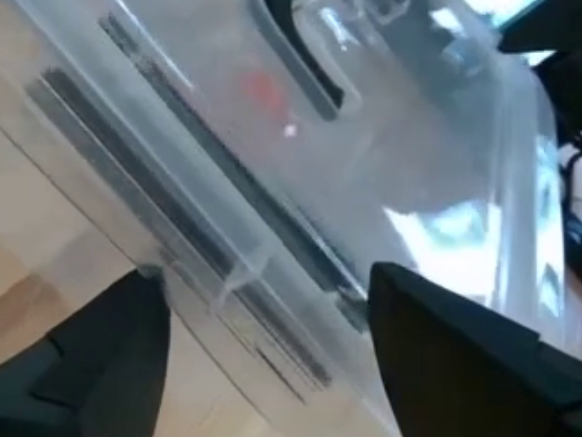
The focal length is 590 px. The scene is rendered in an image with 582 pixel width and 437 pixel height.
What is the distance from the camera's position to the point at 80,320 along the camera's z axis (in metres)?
0.076

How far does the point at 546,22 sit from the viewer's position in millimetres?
282

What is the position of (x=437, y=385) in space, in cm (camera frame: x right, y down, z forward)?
(1.9, 2.2, 8.3)

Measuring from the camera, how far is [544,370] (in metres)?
0.069

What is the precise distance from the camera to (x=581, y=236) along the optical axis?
2.347 ft

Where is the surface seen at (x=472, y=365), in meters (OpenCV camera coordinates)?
(0.021, 0.017, 0.075)

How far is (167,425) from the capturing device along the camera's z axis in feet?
0.857

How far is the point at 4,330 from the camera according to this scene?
0.226 meters

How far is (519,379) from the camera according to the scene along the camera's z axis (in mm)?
67

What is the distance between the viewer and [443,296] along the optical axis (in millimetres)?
91

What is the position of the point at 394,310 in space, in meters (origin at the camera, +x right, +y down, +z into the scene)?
(0.015, 0.014, 0.095)

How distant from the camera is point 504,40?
0.283 metres

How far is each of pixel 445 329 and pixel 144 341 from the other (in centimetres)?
4.0
